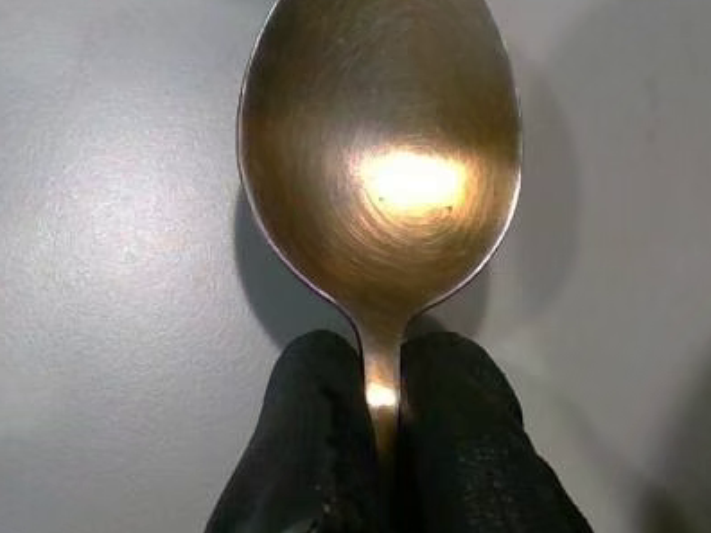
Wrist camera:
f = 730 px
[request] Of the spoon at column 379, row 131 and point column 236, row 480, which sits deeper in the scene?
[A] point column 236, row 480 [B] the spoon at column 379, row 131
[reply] [B] the spoon at column 379, row 131
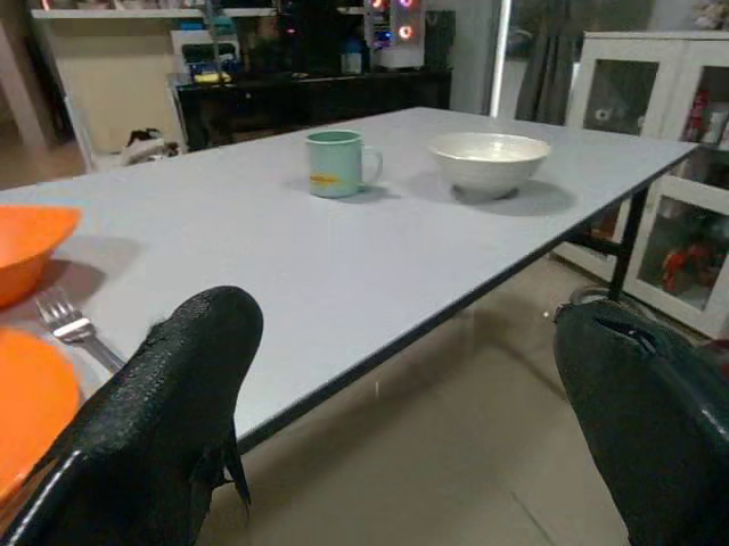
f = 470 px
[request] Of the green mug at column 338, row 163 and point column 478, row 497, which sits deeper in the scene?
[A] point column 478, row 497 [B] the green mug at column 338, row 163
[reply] [A] point column 478, row 497
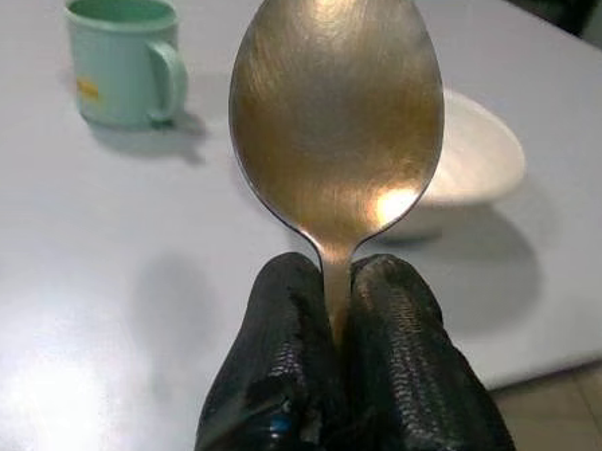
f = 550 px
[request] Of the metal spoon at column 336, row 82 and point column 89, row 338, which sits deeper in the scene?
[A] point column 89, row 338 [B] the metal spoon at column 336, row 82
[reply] [A] point column 89, row 338
